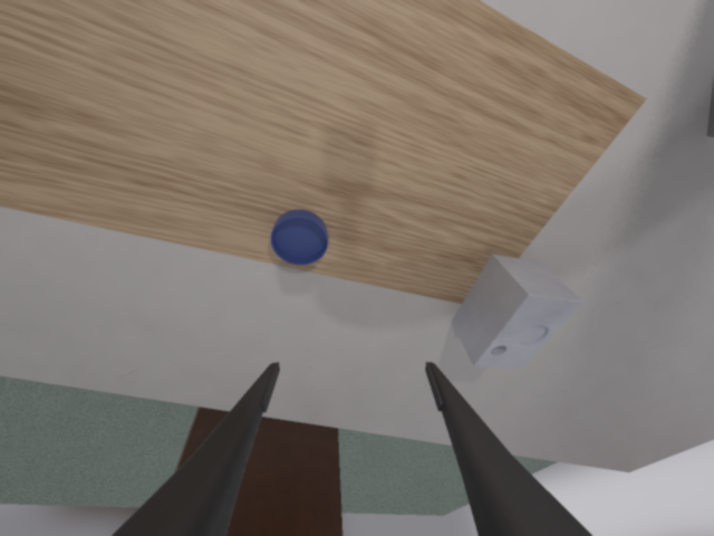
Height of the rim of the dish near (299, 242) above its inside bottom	1.1cm
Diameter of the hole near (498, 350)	1.7cm
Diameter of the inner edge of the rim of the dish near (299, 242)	4.8cm
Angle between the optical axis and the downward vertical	37°
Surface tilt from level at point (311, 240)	0°
